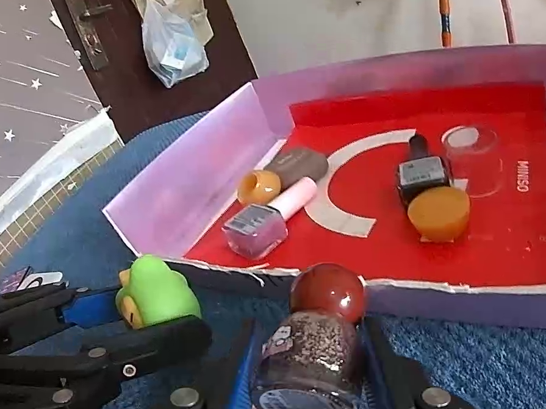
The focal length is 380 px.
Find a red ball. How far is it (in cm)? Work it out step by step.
Position in the image: (329, 286)
Edge pixels: (293, 284), (364, 297)
Size in the image = √((364 − 293)² + (297 − 284)²) = 72 px
Actual size ≈ 2.4 cm
Distance from the camera = focal length × actual size / size in the image = 380 × 2.4 / 72 = 12.7 cm
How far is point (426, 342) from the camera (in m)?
0.167
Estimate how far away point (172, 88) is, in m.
1.115
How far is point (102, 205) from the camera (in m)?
0.457
